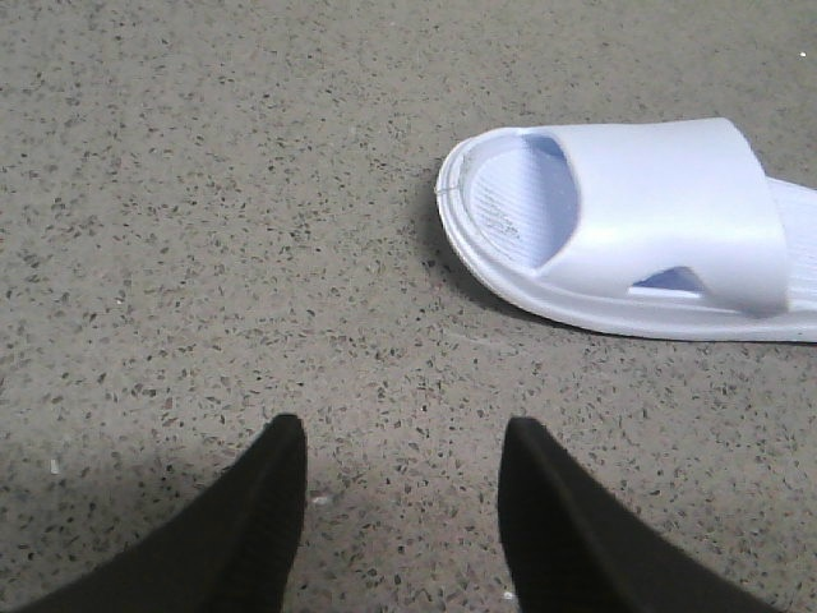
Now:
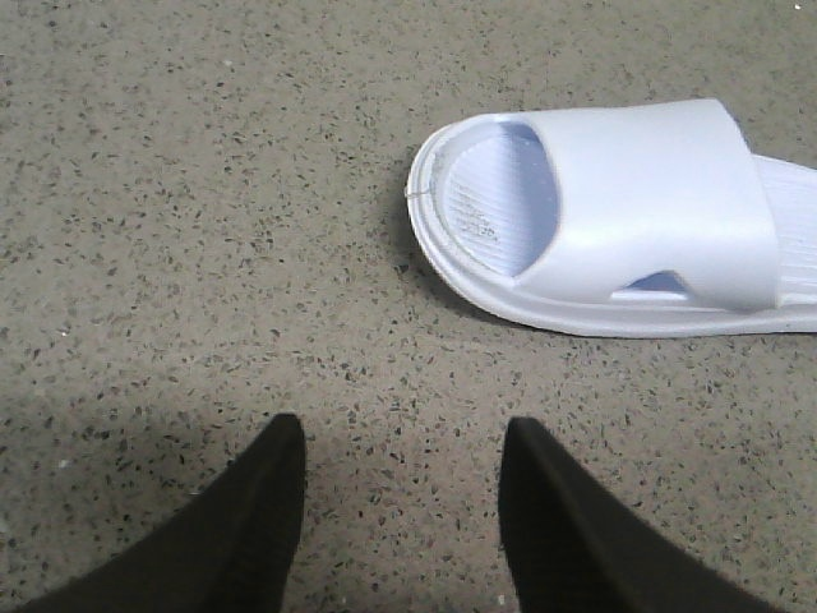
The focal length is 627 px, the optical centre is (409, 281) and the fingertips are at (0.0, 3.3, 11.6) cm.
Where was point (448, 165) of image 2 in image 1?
[475, 168]
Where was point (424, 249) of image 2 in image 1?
[452, 240]
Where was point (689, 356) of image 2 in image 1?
[705, 360]
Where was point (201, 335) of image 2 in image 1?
[242, 311]
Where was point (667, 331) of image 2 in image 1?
[682, 332]
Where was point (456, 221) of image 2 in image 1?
[481, 218]
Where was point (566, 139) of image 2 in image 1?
[587, 147]
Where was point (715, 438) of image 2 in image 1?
[731, 436]
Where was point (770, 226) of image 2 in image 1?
[778, 231]
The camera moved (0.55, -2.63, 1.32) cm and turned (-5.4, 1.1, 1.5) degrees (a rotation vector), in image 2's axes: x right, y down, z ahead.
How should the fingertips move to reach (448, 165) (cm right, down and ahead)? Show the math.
Same point in image 1: (475, 168)
Lens distortion: small
Corrected for the turn = (475, 168) rotated by (5.4, -1.1, -1.5) degrees = (460, 104)
Parallax in y = 104 - 165 = -61 px
Pixels from centre = 104 - 281 = -177 px
Depth = (focal length * move down - pixels from centre * move ahead) / parallax = (627 * (-2.63) - (-177) * 1.32) / (-61) = (-1649.01 - (-233.64)) / (-61) = -1415.37 / (-61) = 23.2 cm
Right of the camera = (x - centre x) * depth / focal length = (448 - 409) * 23.2 / 627 = 1.4 cm
Down from the camera = (y - centre y) * depth / focal length = (165 - 281) * 23.2 / 627 = -4.3 cm
Offset = (right, down, depth) - fingertips = (1.4, -4.3, 23.2) - (0.0, 3.3, 11.6) = (1.4, -7.6, 11.6) cm
Between the fingers? no
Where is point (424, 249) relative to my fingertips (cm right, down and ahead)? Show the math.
Same point in image 1: (452, 240)
Lens distortion: small
Corrected for the turn = (452, 240) rotated by (5.4, -1.1, -1.5) degrees = (438, 179)
Parallax in y = 179 - 249 = -70 px
Pixels from centre = 179 - 281 = -102 px
Depth = (focal length * move down - pixels from centre * move ahead) / parallax = (627 * (-2.63) - (-102) * 1.32) / (-70) = (-1649.01 - (-134.64)) / (-70) = -1514.37 / (-70) = 21.6 cm
Right of the camera = (x - centre x) * depth / focal length = (424 - 409) * 21.6 / 627 = 0.5 cm
Down from the camera = (y - centre y) * depth / focal length = (249 - 281) * 21.6 / 627 = -1.1 cm
Offset = (right, down, depth) - fingertips = (0.5, -1.1, 21.6) - (0.0, 3.3, 11.6) = (0.5, -4.4, 10.0) cm
Between the fingers? no
